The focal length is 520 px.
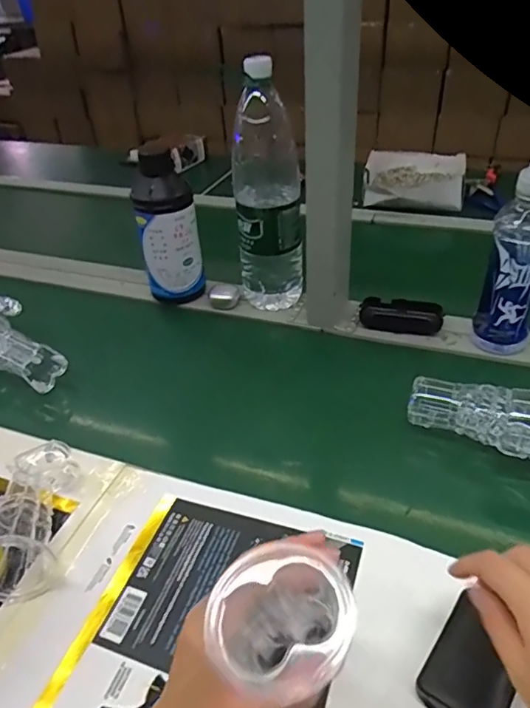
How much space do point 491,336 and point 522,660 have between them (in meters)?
0.445

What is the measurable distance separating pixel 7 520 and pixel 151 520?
4.97 inches

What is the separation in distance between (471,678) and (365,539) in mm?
128

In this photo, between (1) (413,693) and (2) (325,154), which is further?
(2) (325,154)

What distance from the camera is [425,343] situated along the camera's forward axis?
2.278 ft

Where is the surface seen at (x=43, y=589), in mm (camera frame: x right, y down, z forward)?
(-186, 198, 436)

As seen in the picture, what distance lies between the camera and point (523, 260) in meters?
0.590

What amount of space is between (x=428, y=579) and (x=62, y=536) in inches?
12.89

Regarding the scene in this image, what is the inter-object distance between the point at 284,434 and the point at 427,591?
0.441 meters

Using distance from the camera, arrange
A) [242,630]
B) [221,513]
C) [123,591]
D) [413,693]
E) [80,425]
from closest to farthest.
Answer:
[242,630] → [413,693] → [123,591] → [221,513] → [80,425]

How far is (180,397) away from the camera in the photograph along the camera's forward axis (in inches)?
32.00

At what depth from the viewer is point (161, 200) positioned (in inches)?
27.64

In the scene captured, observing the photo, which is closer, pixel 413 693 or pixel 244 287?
pixel 413 693

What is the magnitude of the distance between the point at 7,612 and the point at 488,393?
1.574 ft

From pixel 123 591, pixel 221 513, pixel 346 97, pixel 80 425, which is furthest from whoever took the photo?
pixel 80 425

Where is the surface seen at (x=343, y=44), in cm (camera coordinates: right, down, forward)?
(7.8, -30.5, 51.2)

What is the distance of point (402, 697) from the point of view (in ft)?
1.166

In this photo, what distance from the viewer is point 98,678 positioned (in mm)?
384

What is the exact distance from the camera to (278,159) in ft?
2.124

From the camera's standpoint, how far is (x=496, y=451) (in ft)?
1.764

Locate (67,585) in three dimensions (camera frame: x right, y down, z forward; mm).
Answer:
(-167, 196, 439)

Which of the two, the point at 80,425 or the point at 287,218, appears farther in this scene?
the point at 80,425

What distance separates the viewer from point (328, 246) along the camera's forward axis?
2.139ft
